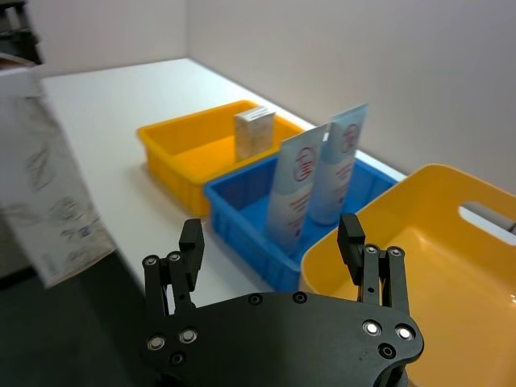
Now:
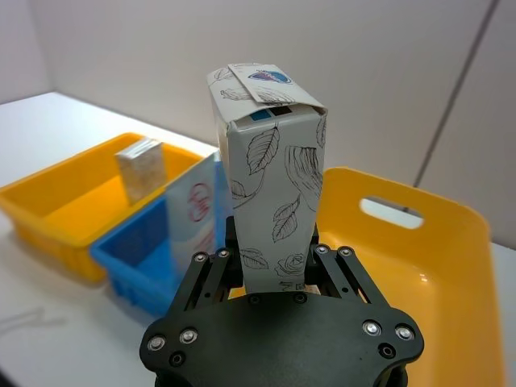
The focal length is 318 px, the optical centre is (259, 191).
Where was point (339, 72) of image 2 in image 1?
[469, 70]
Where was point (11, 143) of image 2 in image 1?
[152, 95]
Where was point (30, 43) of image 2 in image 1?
[180, 13]
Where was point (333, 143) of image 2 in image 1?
[443, 143]
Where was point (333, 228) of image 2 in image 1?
[422, 226]
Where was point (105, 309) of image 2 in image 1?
[203, 239]
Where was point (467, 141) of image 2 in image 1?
out of view
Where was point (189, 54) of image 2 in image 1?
[316, 35]
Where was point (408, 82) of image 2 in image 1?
out of view
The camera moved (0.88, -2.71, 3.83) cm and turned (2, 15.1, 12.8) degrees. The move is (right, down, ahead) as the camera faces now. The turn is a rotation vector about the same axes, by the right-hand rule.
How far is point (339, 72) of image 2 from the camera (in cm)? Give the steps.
Same point in image 1: (469, 70)
Lens distortion: small
With the camera's turn undone = (469, 70) rotated by (-2, -15.1, -12.8) degrees = (338, 66)
Parallax in y = 66 − 72 = -6 px, too small to triangulate
Depth by eye ≈ 46.6 cm
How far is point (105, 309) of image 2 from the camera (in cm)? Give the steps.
Same point in image 1: (203, 239)
Lens distortion: small
With the camera's turn undone = (203, 239) rotated by (-2, -15.1, -12.8) degrees = (125, 277)
Parallax in y = 277 − 309 = -32 px
Pixels from centre = 277 − 191 = 86 px
Depth = (focal length × move down − pixels from centre × move ahead) ÷ parallax = (318 × (-2.71) − 86 × 3.83) ÷ (-32) = (-861.78 − 329.38) ÷ (-32) = -1191.16 ÷ (-32) = 37.2 cm
